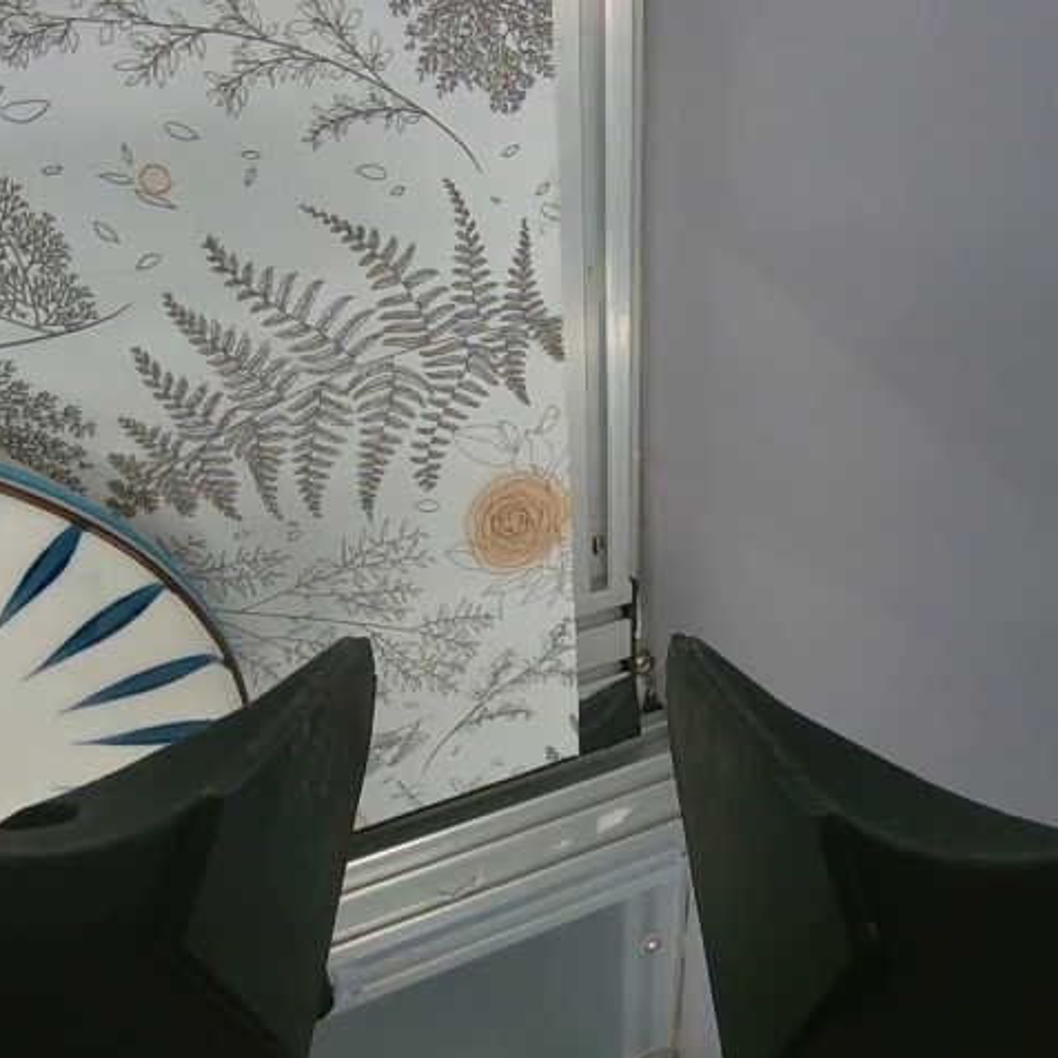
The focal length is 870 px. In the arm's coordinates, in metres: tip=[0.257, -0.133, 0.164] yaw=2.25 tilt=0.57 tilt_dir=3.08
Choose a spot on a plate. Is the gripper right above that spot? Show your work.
Plate: pixel (9, 653)
Going straight down, the gripper lands at: (331, 405)
Offset right in the image ≈ -0.100 m
Offset up in the image ≈ -0.051 m
Image right, in the arm's axes = (cos(yaw), sin(yaw)) = (cos(2.25), sin(2.25)) = (-0.628, 0.778)
Image up, in the arm's axes = (-sin(yaw), cos(yaw)) = (-0.778, -0.628)
Move = offset right · image right + offset up · image up = -0.100 · (-0.628, 0.778) + (-0.051) · (-0.778, -0.628) = (0.102, -0.046) m
Target = tip + move = (0.257, -0.133) + (0.102, -0.046) = (0.359, -0.179) m
Length of the move = √(0.102² + (-0.046)²) = 0.112 m
Lined up (within 0.02 m)? 0.112 ≥ 0.02, so no
